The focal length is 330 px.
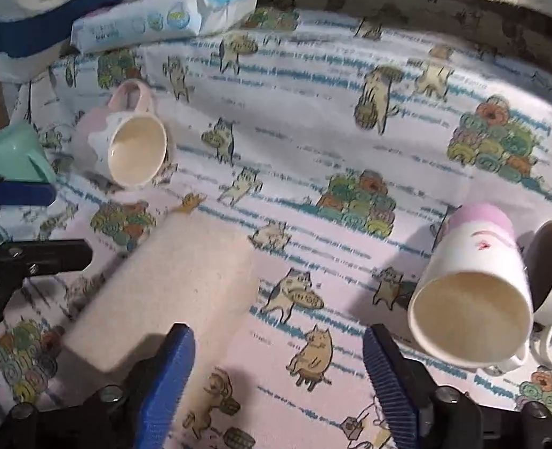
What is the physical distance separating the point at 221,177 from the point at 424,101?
0.220 metres

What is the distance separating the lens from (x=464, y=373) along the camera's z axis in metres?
0.173

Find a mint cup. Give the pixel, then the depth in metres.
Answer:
(12,153), 0.291 metres

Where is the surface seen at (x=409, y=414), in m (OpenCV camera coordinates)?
(0.034, 0.047, 0.067)

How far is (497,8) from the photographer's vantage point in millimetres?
248

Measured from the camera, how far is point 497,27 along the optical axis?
0.259 metres

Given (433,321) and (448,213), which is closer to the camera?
(433,321)

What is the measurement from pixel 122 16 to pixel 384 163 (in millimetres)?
302

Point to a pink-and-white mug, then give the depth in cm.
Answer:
(127, 140), 32.7 cm

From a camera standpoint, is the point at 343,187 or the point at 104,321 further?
the point at 343,187

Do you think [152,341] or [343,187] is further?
[343,187]

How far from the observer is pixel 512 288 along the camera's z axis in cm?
13.7

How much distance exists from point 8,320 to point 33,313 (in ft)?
0.089

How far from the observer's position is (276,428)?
154 millimetres

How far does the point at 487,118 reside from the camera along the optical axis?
0.200 m

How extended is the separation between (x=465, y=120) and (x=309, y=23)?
19.7 centimetres

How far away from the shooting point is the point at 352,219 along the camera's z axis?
0.985 feet

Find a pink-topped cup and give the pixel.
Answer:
(474, 289)

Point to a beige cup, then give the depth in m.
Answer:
(168, 289), 0.144 m

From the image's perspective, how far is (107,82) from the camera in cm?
34.1

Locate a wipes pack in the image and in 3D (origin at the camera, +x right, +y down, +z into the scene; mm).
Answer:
(168,11), at (-102, -204, 251)

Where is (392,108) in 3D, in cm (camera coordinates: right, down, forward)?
(8.9, -9.1, 23.1)
